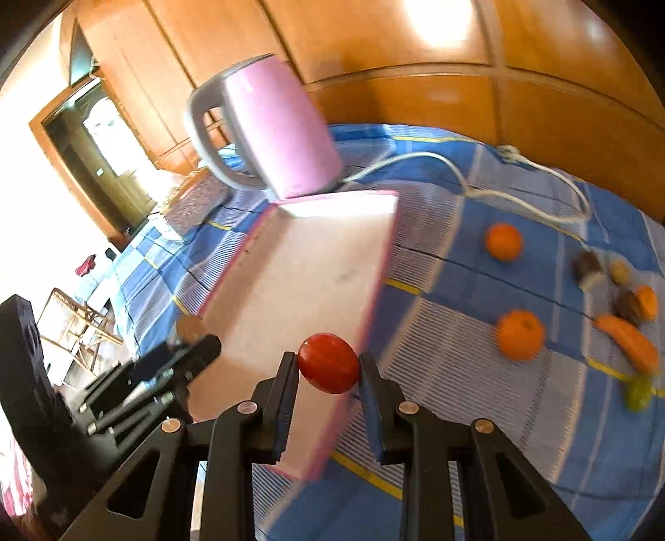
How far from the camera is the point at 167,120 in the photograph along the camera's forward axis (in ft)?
2.313

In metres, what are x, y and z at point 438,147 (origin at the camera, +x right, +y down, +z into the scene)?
(0.184, -0.234, 0.348)

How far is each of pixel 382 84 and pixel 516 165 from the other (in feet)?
0.862

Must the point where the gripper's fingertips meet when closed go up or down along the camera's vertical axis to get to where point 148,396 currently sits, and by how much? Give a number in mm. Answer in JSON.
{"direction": "down", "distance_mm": 18}

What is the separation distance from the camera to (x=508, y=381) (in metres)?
0.147

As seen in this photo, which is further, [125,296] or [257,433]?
[125,296]

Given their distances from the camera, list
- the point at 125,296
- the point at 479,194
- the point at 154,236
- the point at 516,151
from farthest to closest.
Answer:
1. the point at 154,236
2. the point at 125,296
3. the point at 516,151
4. the point at 479,194

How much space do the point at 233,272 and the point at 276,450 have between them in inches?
10.44

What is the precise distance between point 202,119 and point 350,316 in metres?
0.297

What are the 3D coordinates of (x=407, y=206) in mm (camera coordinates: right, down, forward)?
(98, -100, 287)

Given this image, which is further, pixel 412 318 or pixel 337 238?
pixel 337 238

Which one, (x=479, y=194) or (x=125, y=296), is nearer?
(x=479, y=194)

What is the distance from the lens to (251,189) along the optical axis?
34.2 cm

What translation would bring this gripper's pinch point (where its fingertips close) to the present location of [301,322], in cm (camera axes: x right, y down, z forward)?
(-2.5, -0.5, 11.1)

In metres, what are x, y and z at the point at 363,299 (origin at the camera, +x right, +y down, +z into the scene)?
(0.033, 0.009, 0.232)

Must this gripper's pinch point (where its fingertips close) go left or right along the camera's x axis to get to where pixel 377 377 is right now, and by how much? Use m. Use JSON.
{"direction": "right", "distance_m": 0.019}

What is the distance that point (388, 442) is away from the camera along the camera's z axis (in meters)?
0.065

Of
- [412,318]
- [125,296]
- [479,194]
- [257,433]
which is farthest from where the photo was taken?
[125,296]

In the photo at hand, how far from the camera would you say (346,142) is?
1.492 feet

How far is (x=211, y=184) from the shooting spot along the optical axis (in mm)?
482

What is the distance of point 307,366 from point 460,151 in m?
0.395

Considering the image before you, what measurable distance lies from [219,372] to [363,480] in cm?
17.1

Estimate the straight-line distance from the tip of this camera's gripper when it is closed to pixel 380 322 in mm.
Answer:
96

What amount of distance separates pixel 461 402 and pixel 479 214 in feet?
0.640

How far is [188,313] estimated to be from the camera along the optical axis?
31.3 centimetres

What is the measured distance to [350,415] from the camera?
17.4 cm

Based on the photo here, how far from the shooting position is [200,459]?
0.062m
